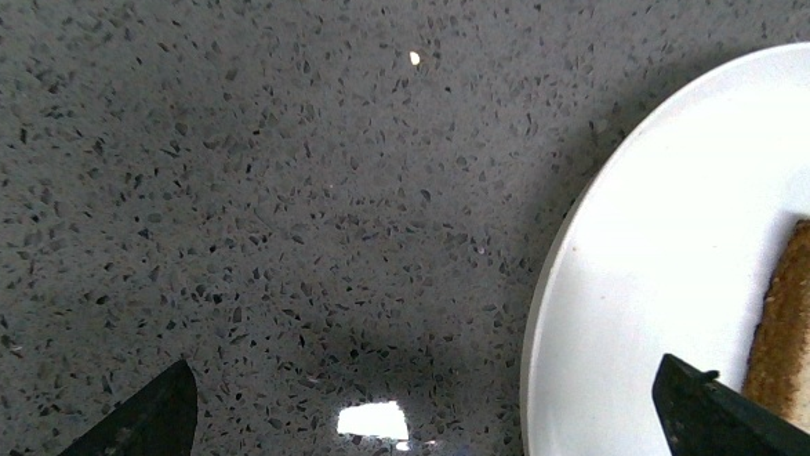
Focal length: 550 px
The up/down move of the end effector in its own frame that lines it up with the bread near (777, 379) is 0.03 m down.
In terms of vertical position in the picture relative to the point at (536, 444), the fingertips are further up.
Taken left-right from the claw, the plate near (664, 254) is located 0.07 m right.
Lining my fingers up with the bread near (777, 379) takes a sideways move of 0.10 m right.
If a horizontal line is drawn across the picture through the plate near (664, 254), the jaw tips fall below it.
